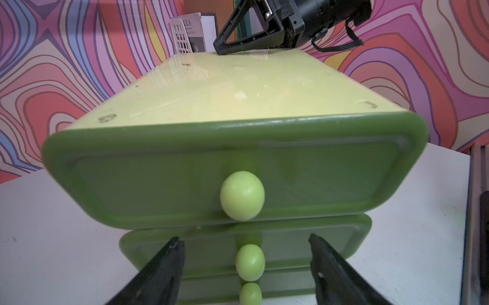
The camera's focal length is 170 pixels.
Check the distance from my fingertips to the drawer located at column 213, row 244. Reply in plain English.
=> Distance from the fingertips to the drawer located at column 213, row 244: 45 millimetres.
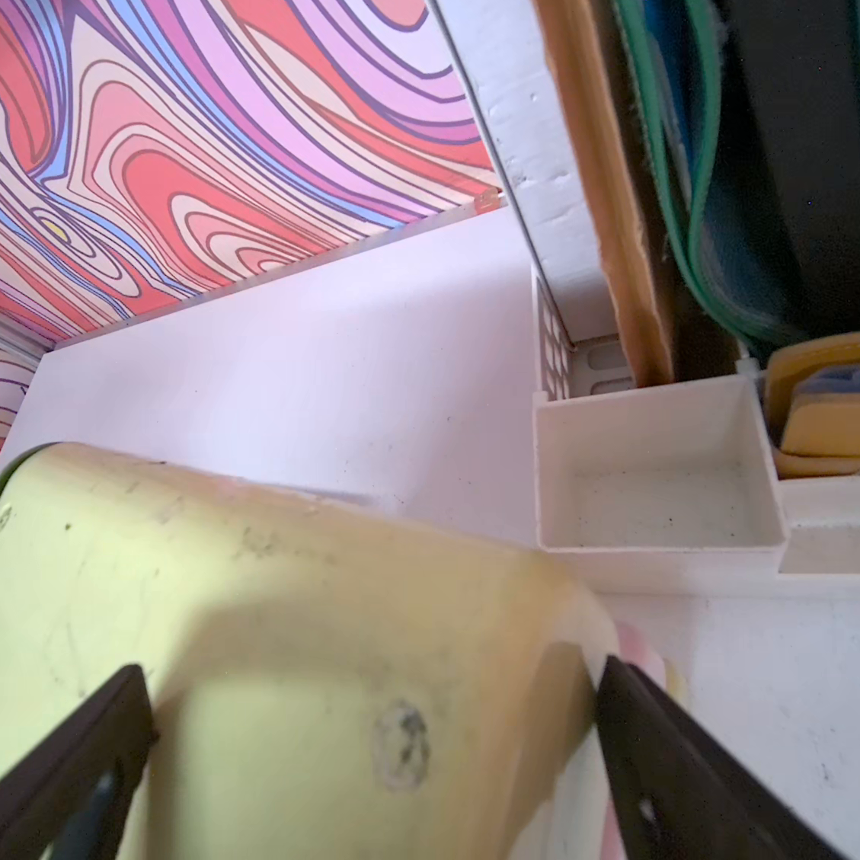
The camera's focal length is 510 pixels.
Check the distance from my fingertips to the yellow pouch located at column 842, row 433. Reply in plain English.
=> Distance from the fingertips to the yellow pouch located at column 842, row 433: 179 millimetres.
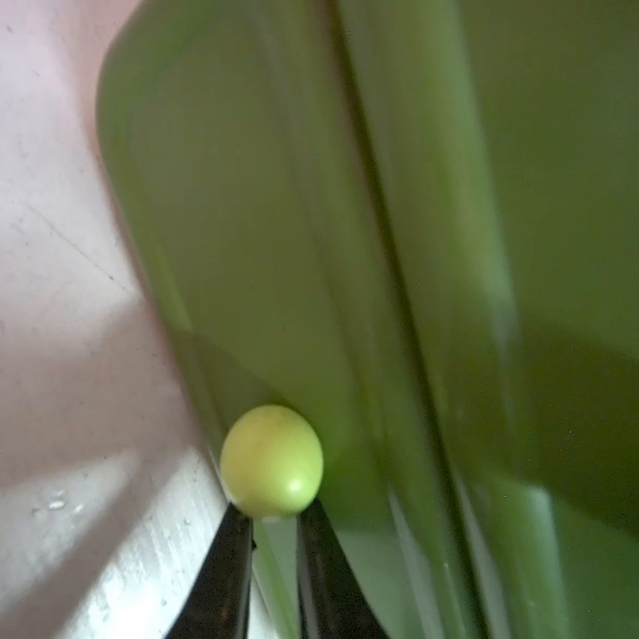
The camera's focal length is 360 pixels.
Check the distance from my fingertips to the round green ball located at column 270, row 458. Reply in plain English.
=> Distance from the fingertips to the round green ball located at column 270, row 458: 26 millimetres.
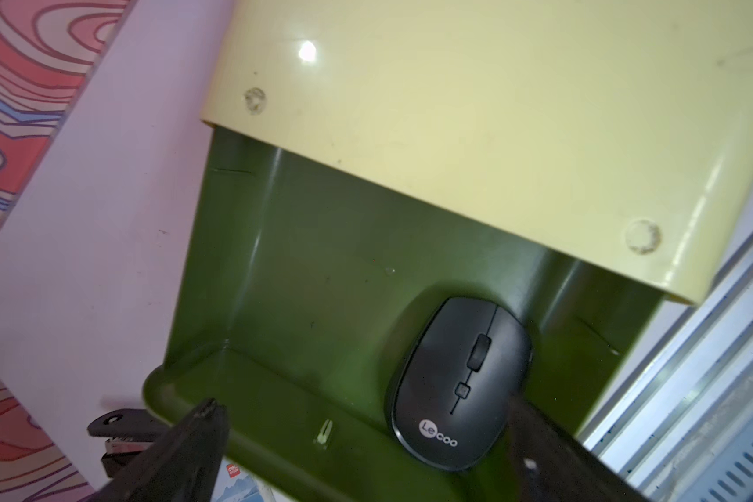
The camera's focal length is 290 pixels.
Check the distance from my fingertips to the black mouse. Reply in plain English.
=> Distance from the fingertips to the black mouse: 74 millimetres.
